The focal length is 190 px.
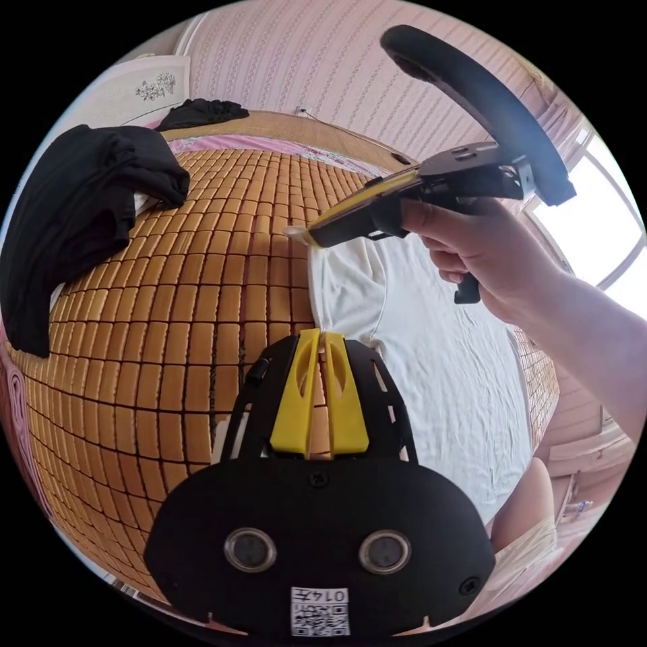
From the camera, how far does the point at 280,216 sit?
0.234 metres

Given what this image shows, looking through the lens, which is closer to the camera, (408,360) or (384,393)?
(384,393)

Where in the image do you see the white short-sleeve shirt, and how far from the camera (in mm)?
(432, 351), 229 mm

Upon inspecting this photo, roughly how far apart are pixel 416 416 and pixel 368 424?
0.496 ft

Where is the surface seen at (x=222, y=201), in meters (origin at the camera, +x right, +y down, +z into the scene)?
(-0.152, -0.189, 0.215)

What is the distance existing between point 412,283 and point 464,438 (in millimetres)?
240

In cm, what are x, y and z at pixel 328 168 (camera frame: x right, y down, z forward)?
(0.6, -41.5, 38.4)

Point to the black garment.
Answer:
(74,203)

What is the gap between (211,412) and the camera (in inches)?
4.91

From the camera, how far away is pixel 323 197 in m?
0.298

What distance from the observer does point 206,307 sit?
0.157 m

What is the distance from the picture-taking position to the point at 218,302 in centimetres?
16.4

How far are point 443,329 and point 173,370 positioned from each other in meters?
0.337

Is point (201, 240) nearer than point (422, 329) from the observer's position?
Yes

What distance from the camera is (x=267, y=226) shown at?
0.717ft

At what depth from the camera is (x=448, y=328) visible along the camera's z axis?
10.44 inches

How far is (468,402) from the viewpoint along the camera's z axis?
0.217 meters

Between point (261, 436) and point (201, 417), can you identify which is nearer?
point (261, 436)

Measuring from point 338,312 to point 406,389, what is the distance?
4.42 inches

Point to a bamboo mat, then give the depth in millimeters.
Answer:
(203, 284), 164 millimeters
